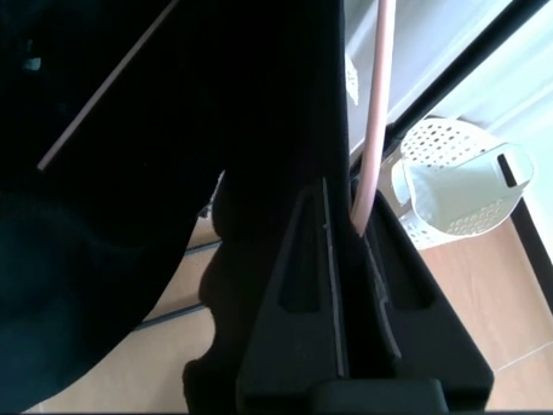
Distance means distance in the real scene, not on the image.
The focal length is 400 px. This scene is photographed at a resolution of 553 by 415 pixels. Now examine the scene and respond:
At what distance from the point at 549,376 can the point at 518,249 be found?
1.559 feet

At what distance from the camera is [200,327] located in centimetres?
116.7

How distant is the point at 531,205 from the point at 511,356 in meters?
0.58

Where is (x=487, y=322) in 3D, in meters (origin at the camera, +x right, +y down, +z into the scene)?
(0.761, 0.416, 1.348)

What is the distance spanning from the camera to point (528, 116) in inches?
45.65

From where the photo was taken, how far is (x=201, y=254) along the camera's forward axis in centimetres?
123.5

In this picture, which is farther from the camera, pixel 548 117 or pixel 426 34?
pixel 548 117

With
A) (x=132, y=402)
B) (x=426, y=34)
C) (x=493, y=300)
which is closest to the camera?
(x=426, y=34)

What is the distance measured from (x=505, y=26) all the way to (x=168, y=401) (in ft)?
3.75

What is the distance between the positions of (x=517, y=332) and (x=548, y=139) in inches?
27.91

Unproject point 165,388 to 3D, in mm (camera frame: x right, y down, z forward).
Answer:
(-301, 497, 1095)

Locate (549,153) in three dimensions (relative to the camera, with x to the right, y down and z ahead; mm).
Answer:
(990, -198, 1331)

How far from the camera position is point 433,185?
143.8 centimetres

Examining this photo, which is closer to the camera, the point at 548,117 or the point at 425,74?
the point at 425,74

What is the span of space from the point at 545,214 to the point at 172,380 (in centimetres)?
140.5

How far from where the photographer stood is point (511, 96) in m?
1.04

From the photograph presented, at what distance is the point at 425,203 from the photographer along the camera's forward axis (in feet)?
4.81

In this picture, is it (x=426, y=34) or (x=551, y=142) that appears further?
(x=551, y=142)

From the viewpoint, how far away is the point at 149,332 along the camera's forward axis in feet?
3.73

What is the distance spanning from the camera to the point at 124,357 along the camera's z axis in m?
1.10

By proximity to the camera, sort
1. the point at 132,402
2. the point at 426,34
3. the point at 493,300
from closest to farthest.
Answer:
the point at 426,34
the point at 132,402
the point at 493,300

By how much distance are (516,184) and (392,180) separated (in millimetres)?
405

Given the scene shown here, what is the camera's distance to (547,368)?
1328mm
